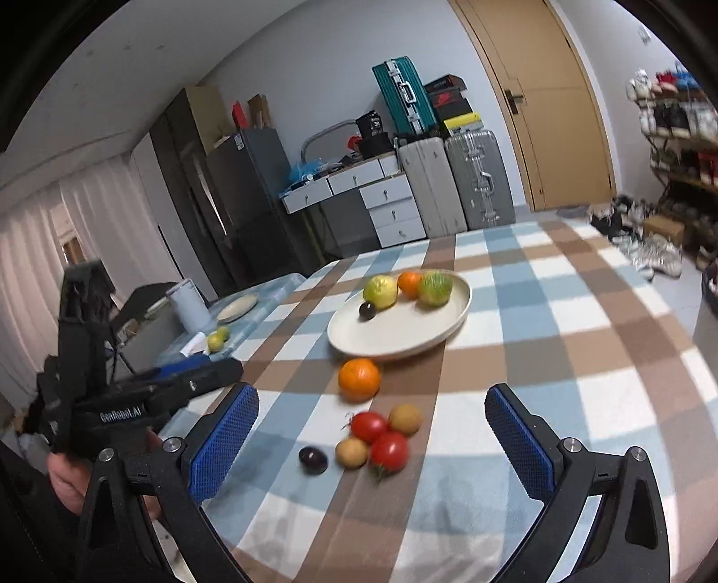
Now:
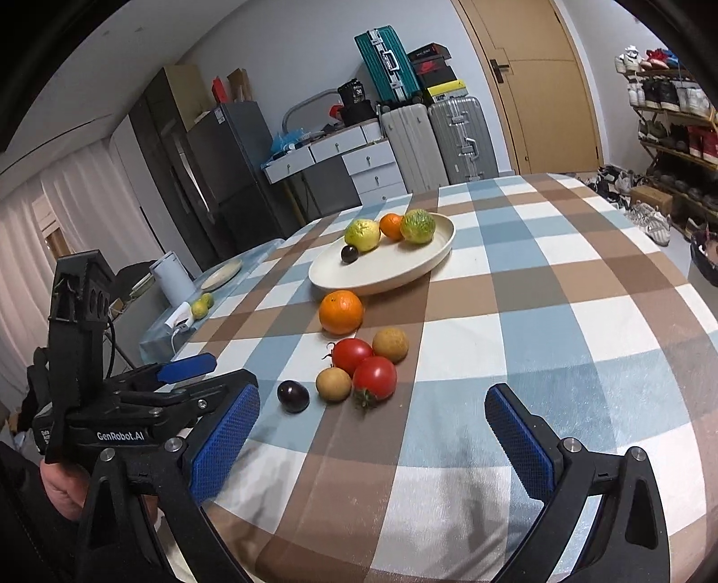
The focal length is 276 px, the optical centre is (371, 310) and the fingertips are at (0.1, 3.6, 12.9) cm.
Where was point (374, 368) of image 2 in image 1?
[389, 444]
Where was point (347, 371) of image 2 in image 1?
[364, 441]
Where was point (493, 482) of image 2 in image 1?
[489, 545]
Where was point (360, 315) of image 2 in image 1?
[376, 384]
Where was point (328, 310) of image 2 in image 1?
[347, 378]
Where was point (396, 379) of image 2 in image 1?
[409, 453]
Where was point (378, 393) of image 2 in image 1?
[392, 466]
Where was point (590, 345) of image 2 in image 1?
[590, 422]
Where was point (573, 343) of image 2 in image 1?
[575, 420]
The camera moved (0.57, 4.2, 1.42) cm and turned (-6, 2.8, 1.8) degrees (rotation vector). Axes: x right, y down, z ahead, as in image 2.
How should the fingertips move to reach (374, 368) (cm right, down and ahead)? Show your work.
Same point in image 1: (389, 444)
Lens distortion: too large to triangulate
Depth by eye ≈ 18.8 cm
Right of the camera = (x - centre x) × depth / focal length = (374 - 371) × 18.8 / 276 = 0.2 cm
Down from the camera = (y - centre y) × depth / focal length = (368 - 310) × 18.8 / 276 = 4.0 cm
From the fingertips = (right, down, depth) - fingertips = (0.2, 4.0, 18.8) - (0.1, 3.6, 12.9) = (0.1, 0.4, 5.9) cm
Is that point where the fingertips would close? no
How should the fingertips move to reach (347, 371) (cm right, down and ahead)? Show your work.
Same point in image 1: (364, 441)
Lens distortion: too large to triangulate
Depth by eye ≈ 21.3 cm
Right of the camera = (x - centre x) × depth / focal length = (347 - 371) × 21.3 / 276 = -1.9 cm
Down from the camera = (y - centre y) × depth / focal length = (371 - 310) × 21.3 / 276 = 4.7 cm
From the fingertips = (right, down, depth) - fingertips = (-1.9, 4.7, 21.3) - (0.1, 3.6, 12.9) = (-2.0, 1.1, 8.4) cm
Is that point where the fingertips would close? no
